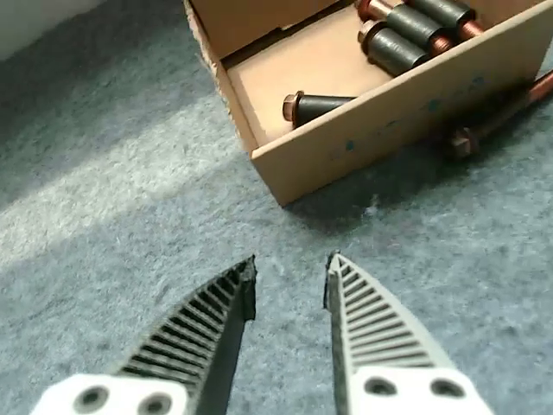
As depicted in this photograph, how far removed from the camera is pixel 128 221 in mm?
257

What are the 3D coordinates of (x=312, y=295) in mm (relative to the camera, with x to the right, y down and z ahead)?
(18, 44, 197)

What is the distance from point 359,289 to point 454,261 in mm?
97

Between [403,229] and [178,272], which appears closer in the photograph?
[403,229]

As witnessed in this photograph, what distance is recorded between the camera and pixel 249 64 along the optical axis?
0.920 feet

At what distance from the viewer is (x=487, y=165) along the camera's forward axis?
19.7cm

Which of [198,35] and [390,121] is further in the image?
[198,35]

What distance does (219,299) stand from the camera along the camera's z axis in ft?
0.366

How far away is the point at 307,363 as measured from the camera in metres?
0.184

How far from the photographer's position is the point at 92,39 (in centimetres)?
36.6

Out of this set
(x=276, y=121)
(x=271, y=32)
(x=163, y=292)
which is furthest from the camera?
(x=271, y=32)

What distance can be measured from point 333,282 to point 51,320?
0.208 m

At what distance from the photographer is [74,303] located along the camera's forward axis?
0.794 ft

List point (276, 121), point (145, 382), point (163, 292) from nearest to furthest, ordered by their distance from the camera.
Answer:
point (145, 382), point (163, 292), point (276, 121)

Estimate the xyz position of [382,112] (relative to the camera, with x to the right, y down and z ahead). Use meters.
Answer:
(0.050, -0.045, 0.185)

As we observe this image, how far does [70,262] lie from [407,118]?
225mm

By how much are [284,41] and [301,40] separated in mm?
12

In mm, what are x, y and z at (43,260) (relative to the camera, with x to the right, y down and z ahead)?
(-158, 36, 266)

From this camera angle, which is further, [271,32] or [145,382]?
[271,32]

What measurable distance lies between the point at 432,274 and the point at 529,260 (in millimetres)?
41

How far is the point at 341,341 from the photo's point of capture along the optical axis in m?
0.090

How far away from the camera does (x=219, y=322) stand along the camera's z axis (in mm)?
100

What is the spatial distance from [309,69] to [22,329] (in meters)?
0.249
